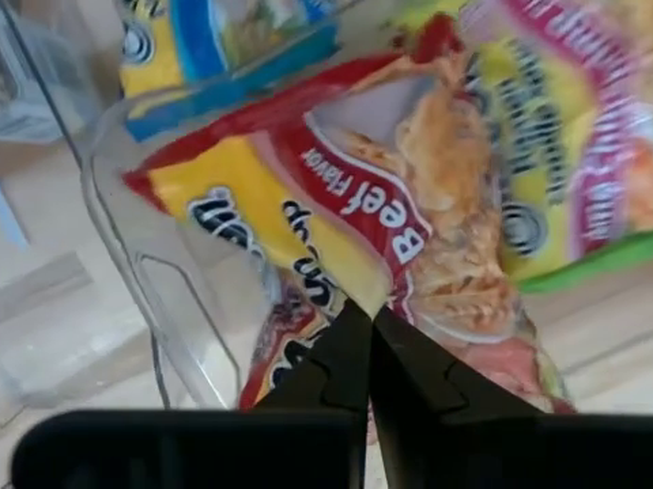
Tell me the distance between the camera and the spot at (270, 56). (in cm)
20.1 cm
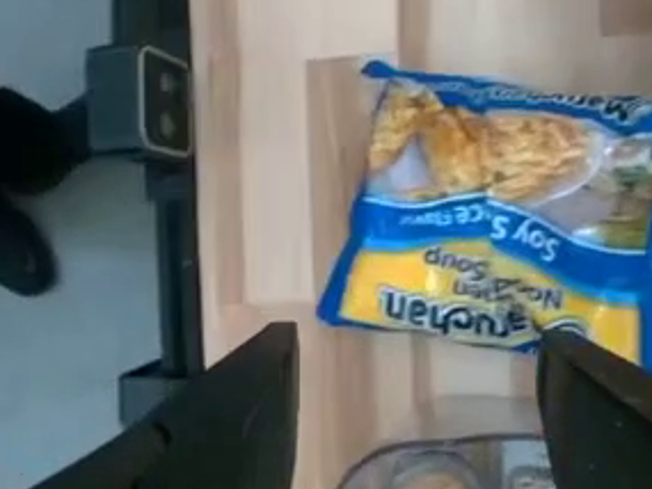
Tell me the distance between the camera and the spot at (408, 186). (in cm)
30.6 cm
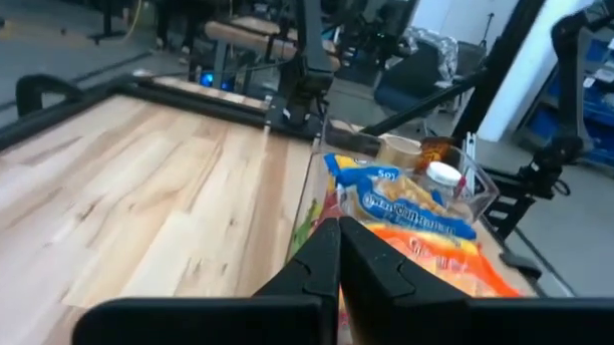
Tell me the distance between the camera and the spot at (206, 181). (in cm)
48.8 cm
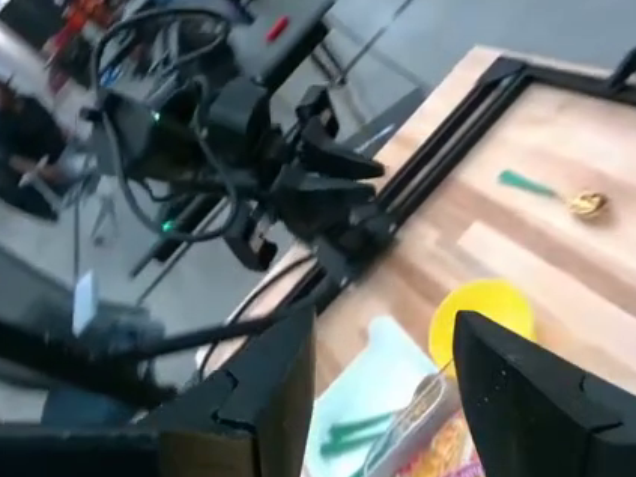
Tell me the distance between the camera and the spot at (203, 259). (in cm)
292.3 cm
